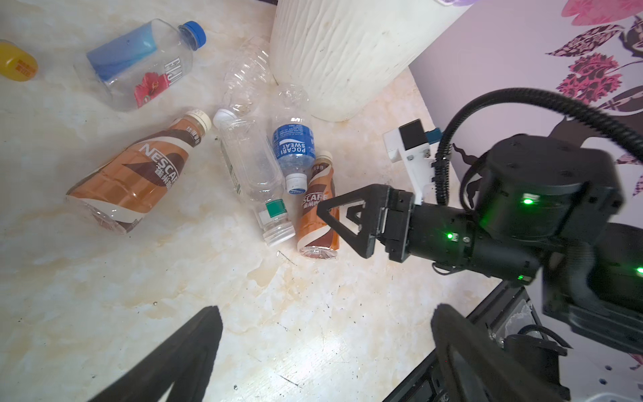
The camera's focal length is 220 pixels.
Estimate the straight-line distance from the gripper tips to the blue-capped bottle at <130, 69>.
35.0 cm away.

